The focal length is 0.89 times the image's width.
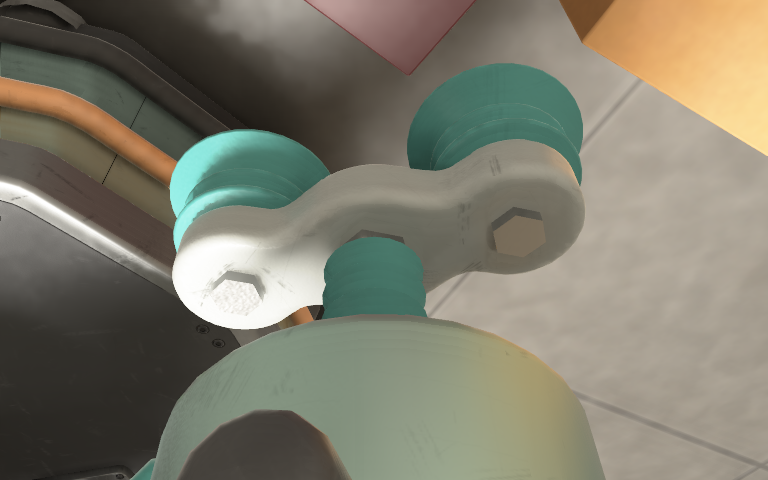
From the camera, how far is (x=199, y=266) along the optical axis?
0.114 meters

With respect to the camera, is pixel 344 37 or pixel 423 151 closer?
pixel 423 151

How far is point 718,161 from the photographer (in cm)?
66.1

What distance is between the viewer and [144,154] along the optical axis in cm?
44.1

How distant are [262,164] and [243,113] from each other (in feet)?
1.683

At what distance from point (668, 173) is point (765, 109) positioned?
30.4 cm

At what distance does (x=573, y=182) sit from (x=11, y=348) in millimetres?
432

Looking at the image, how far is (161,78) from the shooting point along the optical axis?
501 mm

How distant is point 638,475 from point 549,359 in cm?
32.3

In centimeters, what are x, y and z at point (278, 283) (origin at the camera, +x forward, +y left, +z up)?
(11.7, 1.8, -0.7)

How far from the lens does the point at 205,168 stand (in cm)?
12.8

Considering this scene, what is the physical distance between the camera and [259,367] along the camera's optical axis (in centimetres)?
6.7

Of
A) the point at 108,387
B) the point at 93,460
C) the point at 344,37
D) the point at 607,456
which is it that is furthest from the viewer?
the point at 607,456

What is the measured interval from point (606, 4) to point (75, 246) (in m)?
0.309

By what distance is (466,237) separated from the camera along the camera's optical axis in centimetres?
11.2

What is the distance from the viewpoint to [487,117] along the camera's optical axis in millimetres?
116

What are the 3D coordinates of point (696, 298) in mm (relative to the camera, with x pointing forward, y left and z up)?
(783, -355, -67)

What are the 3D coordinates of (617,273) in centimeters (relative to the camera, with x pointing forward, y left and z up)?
(75.6, -25.6, -3.7)

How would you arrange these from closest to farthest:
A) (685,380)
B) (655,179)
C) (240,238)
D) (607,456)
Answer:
(240,238) → (655,179) → (685,380) → (607,456)

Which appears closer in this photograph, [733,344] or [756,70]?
[756,70]

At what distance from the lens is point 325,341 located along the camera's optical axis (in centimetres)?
6.7

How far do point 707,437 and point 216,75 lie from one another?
2.686 ft

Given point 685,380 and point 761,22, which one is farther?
point 685,380
